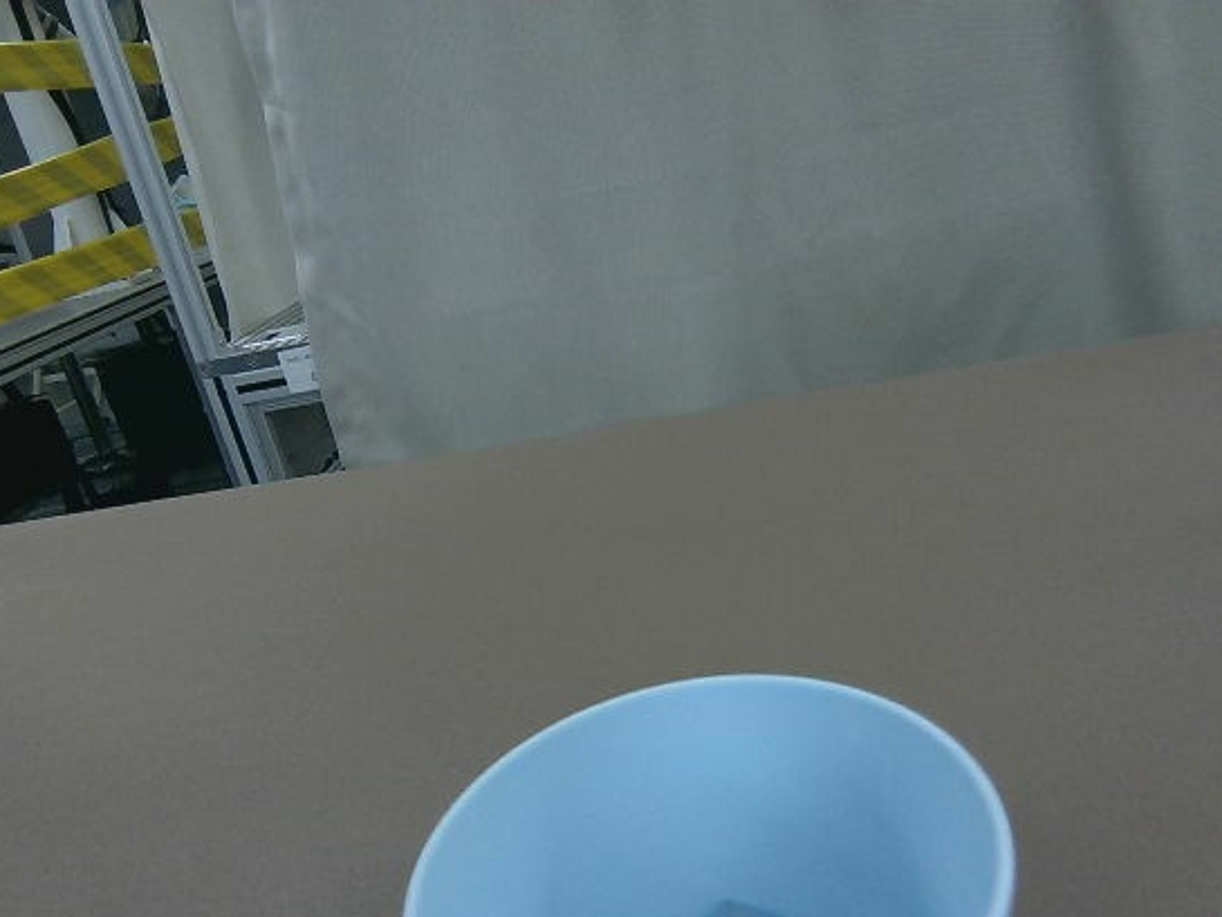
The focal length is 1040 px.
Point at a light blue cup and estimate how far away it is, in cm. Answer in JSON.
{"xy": [808, 801], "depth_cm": 16.9}
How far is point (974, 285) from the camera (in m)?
1.063
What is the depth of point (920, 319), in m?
1.082
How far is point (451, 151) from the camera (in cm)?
105.9
